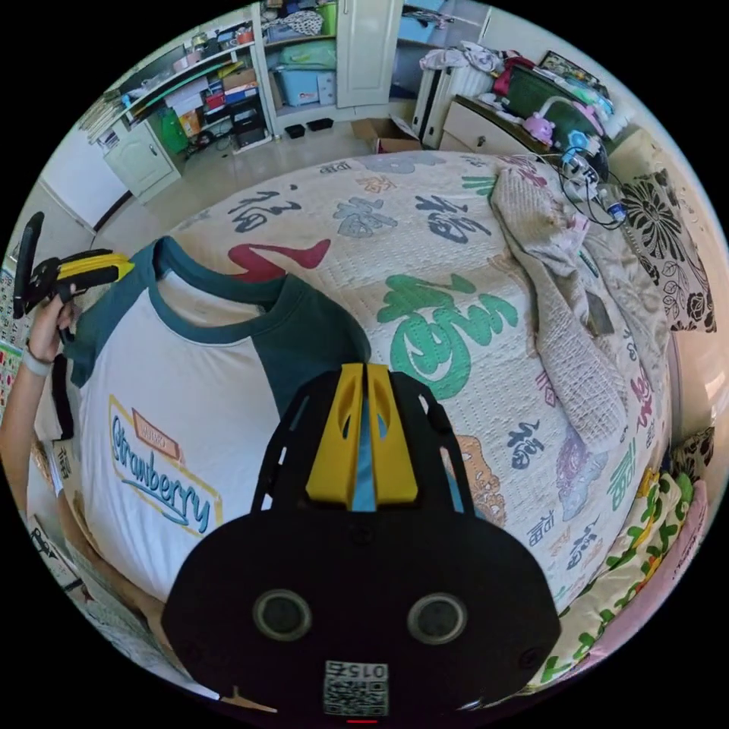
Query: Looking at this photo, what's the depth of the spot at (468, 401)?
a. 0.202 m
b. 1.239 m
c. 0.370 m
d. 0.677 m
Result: a.
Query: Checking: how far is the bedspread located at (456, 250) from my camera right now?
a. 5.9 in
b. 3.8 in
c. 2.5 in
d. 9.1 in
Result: d.
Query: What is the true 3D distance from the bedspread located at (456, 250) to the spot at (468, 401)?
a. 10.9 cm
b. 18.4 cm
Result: b.
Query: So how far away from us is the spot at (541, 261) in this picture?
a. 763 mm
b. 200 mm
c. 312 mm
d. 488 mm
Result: b.
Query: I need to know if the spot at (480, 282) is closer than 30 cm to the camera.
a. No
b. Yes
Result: b.
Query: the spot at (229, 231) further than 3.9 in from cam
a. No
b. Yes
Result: b.
